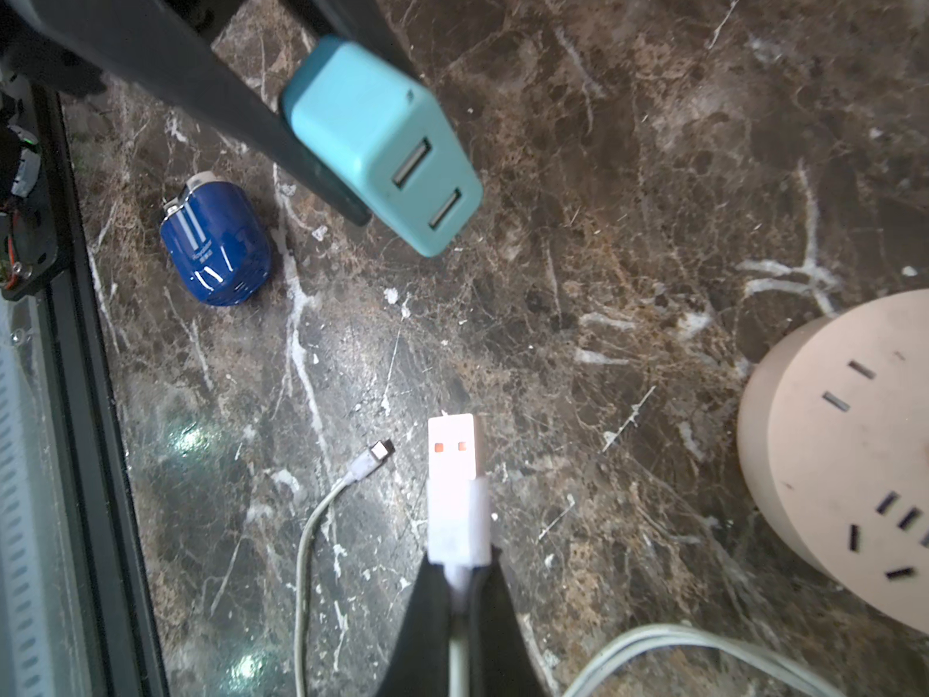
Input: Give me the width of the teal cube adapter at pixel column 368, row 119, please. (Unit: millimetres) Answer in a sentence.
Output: The width of the teal cube adapter at pixel column 368, row 119 is 26 millimetres.
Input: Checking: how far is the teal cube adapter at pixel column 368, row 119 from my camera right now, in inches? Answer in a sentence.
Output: In camera coordinates, the teal cube adapter at pixel column 368, row 119 has a depth of 3.4 inches.
